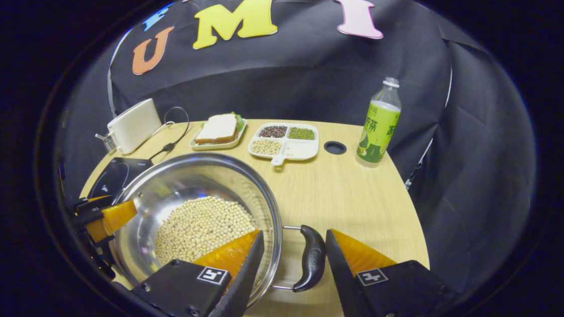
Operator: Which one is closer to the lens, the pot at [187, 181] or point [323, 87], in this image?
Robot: The pot at [187, 181]
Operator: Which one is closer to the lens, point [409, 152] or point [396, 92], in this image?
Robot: Point [396, 92]
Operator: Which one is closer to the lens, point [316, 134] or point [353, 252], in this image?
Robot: Point [353, 252]
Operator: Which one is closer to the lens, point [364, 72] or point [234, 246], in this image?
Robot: Point [234, 246]
